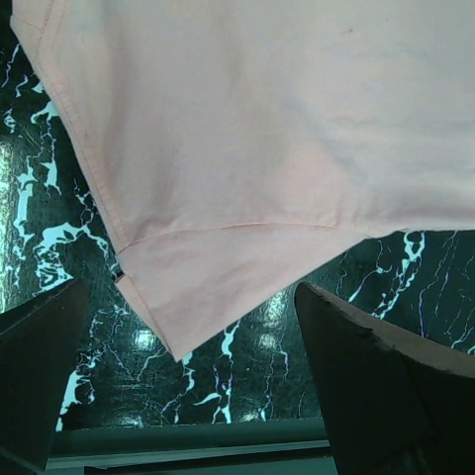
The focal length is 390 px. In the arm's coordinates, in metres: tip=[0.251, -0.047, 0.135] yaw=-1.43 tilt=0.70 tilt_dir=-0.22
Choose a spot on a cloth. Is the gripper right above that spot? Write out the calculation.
Cloth: at (254, 138)
Going straight down, the gripper lands at: (139, 230)
Error right in the picture ≈ 0.082 m
Error up in the picture ≈ 0.064 m
Picture right, in the arm's axes = (cos(yaw), sin(yaw)) = (cos(-1.43), sin(-1.43)) = (0.140, -0.990)
Picture up, in the arm's axes = (-sin(yaw), cos(yaw)) = (0.990, 0.140)
Move = error right × picture right + error up × picture up = 0.082 × (0.140, -0.990) + 0.064 × (0.990, 0.140) = (0.075, -0.072) m
Goal = tip + move = (0.251, -0.047) + (0.075, -0.072) = (0.326, -0.119) m
Distance to move = √(0.075² + (-0.072)²) = 0.104 m
Lined up (within 0.02 m)? 0.104 ≥ 0.02, so no
